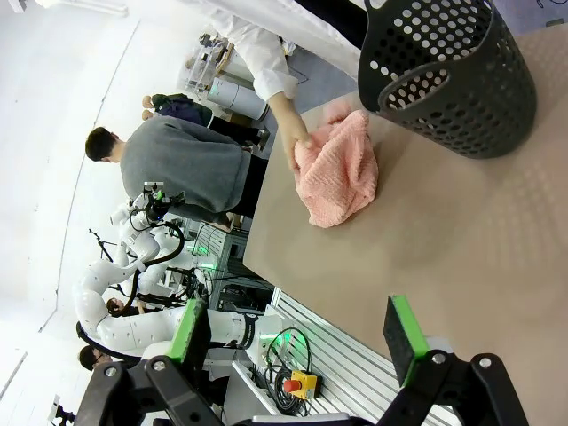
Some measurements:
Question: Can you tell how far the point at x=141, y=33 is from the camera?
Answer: 3.66 meters.

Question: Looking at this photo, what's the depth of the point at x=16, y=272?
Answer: 3.17 meters.

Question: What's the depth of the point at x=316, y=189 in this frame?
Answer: 0.68 meters.

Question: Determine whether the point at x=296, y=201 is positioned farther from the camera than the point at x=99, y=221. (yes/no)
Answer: No.

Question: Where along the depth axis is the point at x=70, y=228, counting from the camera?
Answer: 3.52 meters.

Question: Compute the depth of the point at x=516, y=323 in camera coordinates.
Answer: 0.33 meters.

